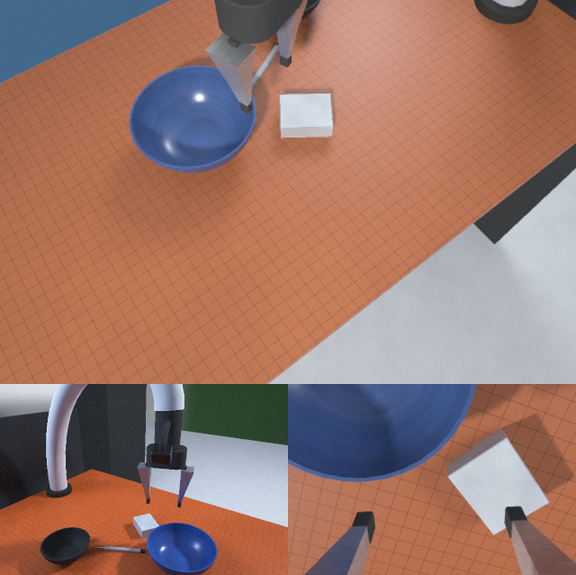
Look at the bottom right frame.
Operator: Is the bowl near 347,399 sitting left or right of the fingertips? Format: JSON
Robot: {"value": "left"}
Operator: Determine the left-right offset of the box from the fingertips. [meters] Format: JSON Positive means right.
Robot: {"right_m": 0.045}
Operator: What depth does the camera see the box at (meters)? Format: JSON
Robot: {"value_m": 0.259}
Operator: Does the robot need to move its hand up or down, as its camera sees things, to point at the bowl near 347,399? Format: JSON
Robot: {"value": "up"}
